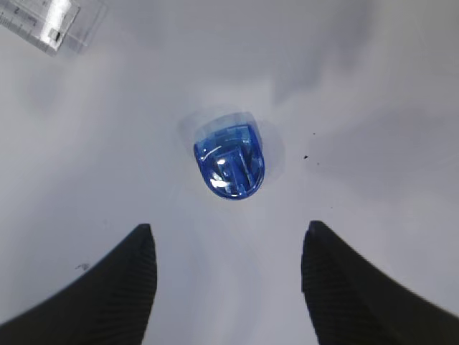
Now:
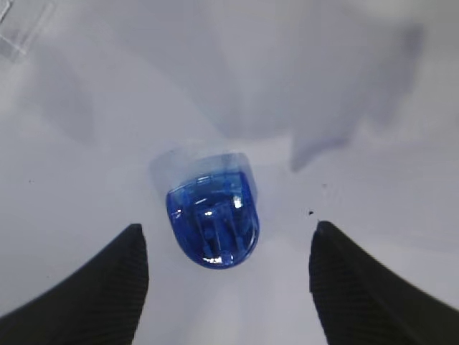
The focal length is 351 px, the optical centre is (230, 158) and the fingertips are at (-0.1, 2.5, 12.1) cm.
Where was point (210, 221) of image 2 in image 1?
[227, 163]
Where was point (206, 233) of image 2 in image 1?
[224, 171]
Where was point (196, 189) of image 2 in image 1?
[215, 139]
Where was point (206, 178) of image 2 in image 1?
[222, 131]
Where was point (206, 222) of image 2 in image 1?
[224, 163]
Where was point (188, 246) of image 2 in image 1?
[212, 182]
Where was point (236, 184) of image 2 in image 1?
[245, 134]
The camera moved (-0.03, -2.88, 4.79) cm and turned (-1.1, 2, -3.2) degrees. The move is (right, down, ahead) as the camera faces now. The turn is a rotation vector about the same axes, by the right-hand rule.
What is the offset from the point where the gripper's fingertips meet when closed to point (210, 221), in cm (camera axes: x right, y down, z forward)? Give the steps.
In image 1: (227, 163)
Lens distortion: small
Corrected for the turn = (227, 163) rotated by (1.1, -2, 3.2) degrees = (215, 156)
Shift in y = 156 - 221 = -65 px
Pixels from centre = 156 - 158 = -2 px
Depth = (focal length * move down - pixels from centre * move ahead) / shift = (351 * (-2.88) - (-2) * 4.79) / (-65) = (-1010.88 - (-9.58)) / (-65) = -1001.3 / (-65) = 15.4 cm
Right of the camera = (x - centre x) * depth / focal length = (210 - 230) * 15.4 / 351 = -0.9 cm
Down from the camera = (y - centre y) * depth / focal length = (221 - 158) * 15.4 / 351 = 2.8 cm
From the fingertips = (right, down, depth) - fingertips = (-0.9, 2.8, 15.4) - (-0.1, 2.5, 12.1) = (-0.8, 0.3, 3.3) cm
Between the fingers? no
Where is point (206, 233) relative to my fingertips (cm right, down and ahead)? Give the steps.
In image 1: (224, 171)
Lens distortion: small
Corrected for the turn = (224, 171) rotated by (1.1, -2, 3.2) degrees = (211, 164)
Shift in y = 164 - 233 = -69 px
Pixels from centre = 164 - 158 = 6 px
Depth = (focal length * move down - pixels from centre * move ahead) / shift = (351 * (-2.88) - 6 * 4.79) / (-69) = (-1010.88 - 28.74) / (-69) = -1039.62 / (-69) = 15.1 cm
Right of the camera = (x - centre x) * depth / focal length = (206 - 230) * 15.1 / 351 = -1.0 cm
Down from the camera = (y - centre y) * depth / focal length = (233 - 158) * 15.1 / 351 = 3.2 cm
From the fingertips = (right, down, depth) - fingertips = (-1.0, 3.2, 15.1) - (-0.1, 2.5, 12.1) = (-0.9, 0.7, 3.0) cm
Between the fingers? no
